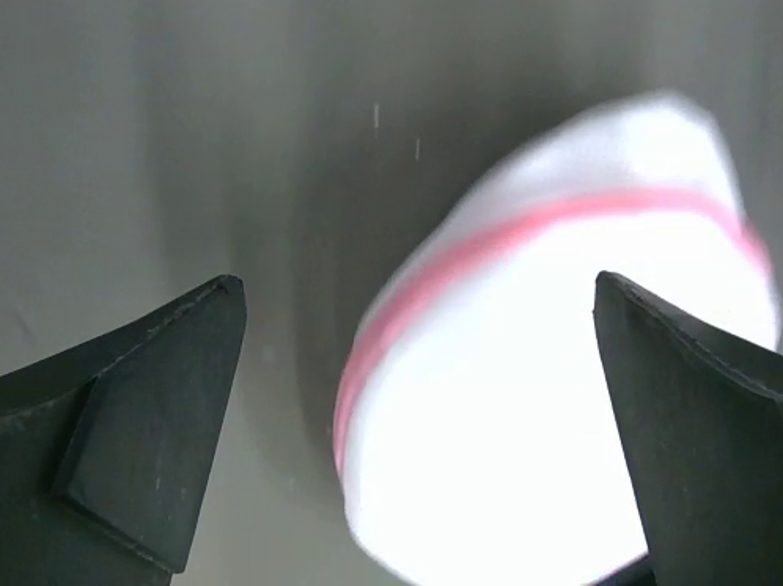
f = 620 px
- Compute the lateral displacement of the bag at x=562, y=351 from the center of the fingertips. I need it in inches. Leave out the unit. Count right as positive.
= 1.7
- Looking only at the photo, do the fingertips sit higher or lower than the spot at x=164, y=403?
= higher
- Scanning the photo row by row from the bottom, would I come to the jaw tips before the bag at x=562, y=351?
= no
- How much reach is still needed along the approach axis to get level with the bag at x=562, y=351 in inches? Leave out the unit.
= 0.2
